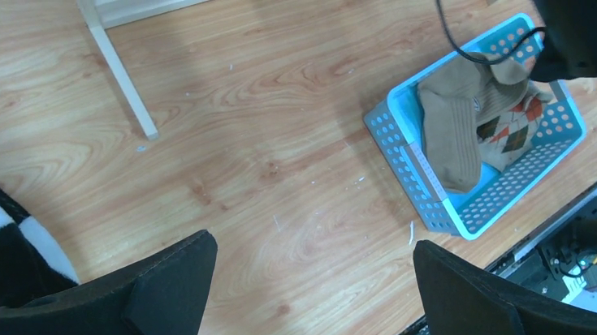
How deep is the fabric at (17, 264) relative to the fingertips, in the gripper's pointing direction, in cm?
around 4.4 cm
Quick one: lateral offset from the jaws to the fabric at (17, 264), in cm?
22.5 cm to the left
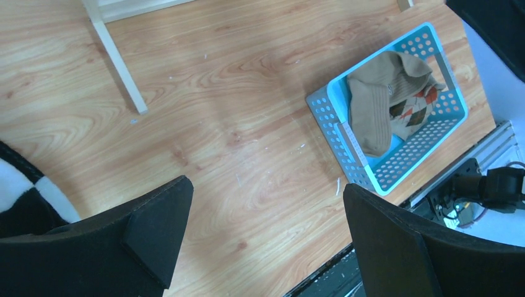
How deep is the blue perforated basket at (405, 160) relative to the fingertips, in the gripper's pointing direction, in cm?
around 23.0 cm
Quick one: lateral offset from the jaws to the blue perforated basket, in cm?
25.6 cm to the right
